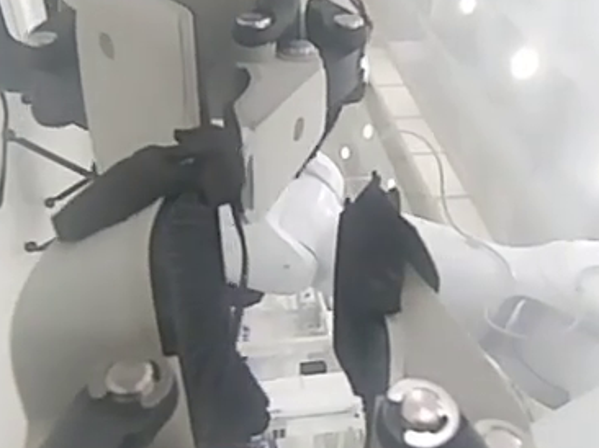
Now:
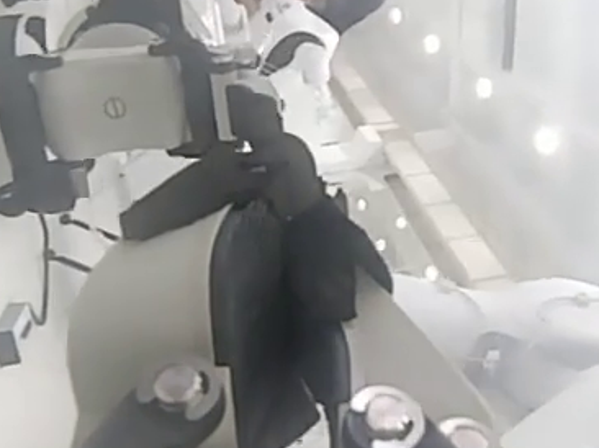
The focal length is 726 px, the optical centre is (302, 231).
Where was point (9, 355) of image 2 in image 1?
out of view
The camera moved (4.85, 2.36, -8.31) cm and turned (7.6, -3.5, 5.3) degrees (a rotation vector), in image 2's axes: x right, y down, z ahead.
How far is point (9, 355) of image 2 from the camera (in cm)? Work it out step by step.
In image 1: out of view, so can't triangulate
Depth by eye ≈ 255.6 cm
